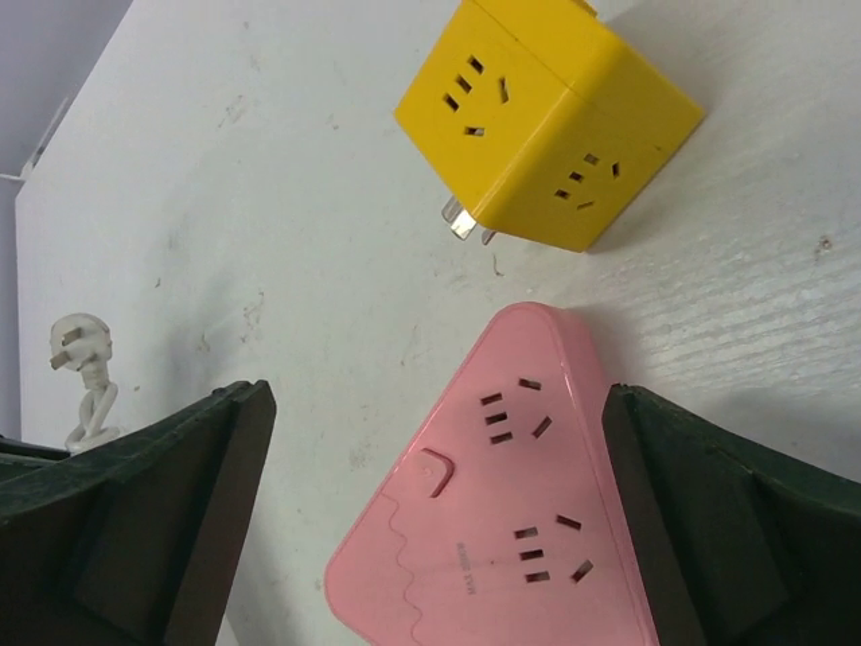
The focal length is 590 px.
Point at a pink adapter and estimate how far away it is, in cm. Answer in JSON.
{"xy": [486, 559], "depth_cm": 18.0}
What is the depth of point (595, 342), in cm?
20.2
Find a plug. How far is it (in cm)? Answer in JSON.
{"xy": [545, 120], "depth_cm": 15.0}
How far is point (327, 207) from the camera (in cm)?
31.3
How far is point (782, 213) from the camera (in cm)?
16.5
